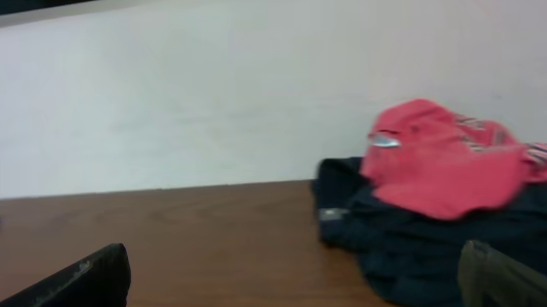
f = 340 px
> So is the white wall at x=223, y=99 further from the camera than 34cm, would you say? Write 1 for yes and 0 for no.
1
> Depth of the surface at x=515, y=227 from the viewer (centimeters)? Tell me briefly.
Around 32.3cm.
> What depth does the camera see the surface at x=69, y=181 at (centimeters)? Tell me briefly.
74.0cm or so.
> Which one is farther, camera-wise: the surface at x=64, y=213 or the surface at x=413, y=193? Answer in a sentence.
I'd go with the surface at x=64, y=213.
